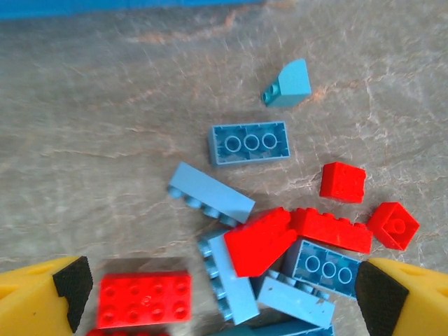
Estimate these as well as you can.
gripper axis vs the red sloped brick near (260,240): inside 1 in? Return a boolean.
False
Estimate the distance between the fingertips and the red flat brick near (143,299). Report lengths in inches. No need to be exact.
Roughly 5 in
I'd like the distance from the camera to the red sloped brick near (260,240). Report lengths in inches. No need to be exact.
Roughly 8 in
